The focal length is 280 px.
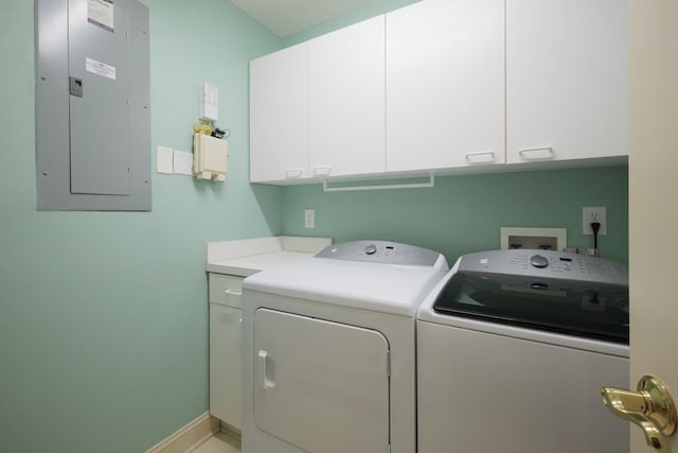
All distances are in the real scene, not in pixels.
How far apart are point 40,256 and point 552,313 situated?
1757 mm

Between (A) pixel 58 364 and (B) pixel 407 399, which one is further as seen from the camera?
(A) pixel 58 364

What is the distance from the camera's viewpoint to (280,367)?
1104 millimetres

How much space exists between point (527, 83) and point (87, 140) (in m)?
1.80

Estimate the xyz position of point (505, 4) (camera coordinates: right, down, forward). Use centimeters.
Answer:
(68, -90, 115)

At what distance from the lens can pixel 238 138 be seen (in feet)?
6.12

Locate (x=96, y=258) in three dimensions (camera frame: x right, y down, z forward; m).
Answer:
(-1.05, 0.14, 1.24)

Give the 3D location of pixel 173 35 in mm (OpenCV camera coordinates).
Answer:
(-870, -1001, 1492)

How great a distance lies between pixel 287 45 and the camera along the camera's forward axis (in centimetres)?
219

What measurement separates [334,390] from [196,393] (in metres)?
1.10

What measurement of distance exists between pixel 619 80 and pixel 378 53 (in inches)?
38.1

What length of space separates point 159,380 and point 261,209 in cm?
116

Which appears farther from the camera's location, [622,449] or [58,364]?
[58,364]

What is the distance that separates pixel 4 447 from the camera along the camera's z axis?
1002 millimetres

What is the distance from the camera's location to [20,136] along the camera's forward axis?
102 cm

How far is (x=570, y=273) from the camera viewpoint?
3.52 feet

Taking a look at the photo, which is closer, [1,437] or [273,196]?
[1,437]

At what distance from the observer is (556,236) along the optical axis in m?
1.39

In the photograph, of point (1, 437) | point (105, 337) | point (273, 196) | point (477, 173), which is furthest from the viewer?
point (273, 196)

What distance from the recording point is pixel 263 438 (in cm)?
117

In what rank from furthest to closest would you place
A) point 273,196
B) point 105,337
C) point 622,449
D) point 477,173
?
point 273,196, point 477,173, point 105,337, point 622,449

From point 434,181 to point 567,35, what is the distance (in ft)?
2.71

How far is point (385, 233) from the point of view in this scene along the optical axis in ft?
6.05
